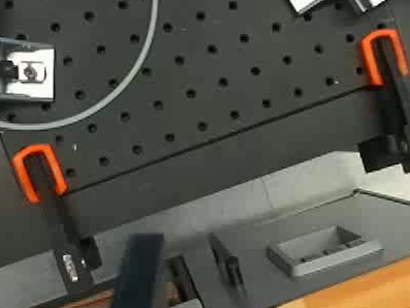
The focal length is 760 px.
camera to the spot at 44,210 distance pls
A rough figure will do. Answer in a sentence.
The range from the camera to the spot at 44,210 is 0.55 meters.
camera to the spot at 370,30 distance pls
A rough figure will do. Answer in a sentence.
The range from the camera to the spot at 370,30 is 0.59 meters.
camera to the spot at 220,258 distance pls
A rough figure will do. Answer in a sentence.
The range from the camera to the spot at 220,258 is 1.11 meters.
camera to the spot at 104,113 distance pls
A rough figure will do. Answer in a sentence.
The range from the camera to the spot at 104,113 is 0.57 meters.
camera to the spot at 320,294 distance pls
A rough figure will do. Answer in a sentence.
The range from the camera to the spot at 320,294 is 0.75 meters.
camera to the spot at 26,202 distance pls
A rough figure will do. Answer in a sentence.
The range from the camera to the spot at 26,202 is 0.57 meters.
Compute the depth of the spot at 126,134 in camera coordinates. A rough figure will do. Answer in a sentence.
The camera is separated from the spot at 126,134 by 0.57 meters.
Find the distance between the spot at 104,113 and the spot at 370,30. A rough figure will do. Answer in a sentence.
In the real scene, the spot at 104,113 and the spot at 370,30 are separated by 0.21 meters, point to point.
